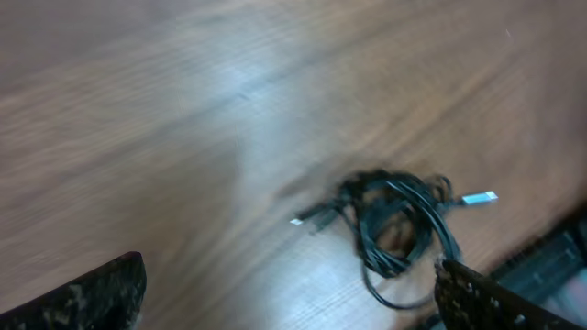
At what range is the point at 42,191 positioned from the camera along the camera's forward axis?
0.232m

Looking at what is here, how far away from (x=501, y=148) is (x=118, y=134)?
38.6cm

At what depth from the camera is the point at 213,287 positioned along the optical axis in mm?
266

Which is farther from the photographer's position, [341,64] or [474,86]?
[474,86]

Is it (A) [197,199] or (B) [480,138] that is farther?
(B) [480,138]

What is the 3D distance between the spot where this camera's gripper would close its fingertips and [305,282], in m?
0.207

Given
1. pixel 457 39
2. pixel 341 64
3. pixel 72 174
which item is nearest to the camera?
pixel 72 174

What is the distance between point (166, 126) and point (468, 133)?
0.995 ft

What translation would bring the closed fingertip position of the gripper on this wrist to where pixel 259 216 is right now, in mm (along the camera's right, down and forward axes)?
(-31, 13, 177)

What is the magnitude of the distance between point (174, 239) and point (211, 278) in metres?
0.048

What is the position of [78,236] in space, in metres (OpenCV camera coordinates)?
(-0.175, 0.057, 0.239)

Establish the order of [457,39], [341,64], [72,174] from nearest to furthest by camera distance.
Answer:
[72,174]
[341,64]
[457,39]

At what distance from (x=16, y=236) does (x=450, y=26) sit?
435 mm

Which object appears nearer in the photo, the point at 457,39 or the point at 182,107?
the point at 182,107

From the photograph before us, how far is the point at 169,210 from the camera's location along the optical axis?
0.833 ft

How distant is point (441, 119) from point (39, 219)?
1.229 feet

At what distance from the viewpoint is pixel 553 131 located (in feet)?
1.139

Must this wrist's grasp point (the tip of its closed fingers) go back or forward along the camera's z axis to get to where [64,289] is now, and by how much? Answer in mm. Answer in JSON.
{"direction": "back", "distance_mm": 28}

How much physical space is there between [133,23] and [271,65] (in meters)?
0.116

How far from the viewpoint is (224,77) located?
0.258 meters

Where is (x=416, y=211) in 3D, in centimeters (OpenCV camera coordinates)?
(11.8, 4.4, 28.6)

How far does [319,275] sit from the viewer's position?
0.949 feet

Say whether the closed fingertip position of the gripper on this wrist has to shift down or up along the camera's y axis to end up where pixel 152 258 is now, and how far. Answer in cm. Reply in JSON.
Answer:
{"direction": "down", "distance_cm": 4.5}

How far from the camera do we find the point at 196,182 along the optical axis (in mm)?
258

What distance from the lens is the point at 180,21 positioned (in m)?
0.248

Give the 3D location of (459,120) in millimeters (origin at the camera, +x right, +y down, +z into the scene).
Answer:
(177, -48, 316)

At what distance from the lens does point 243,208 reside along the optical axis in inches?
10.57
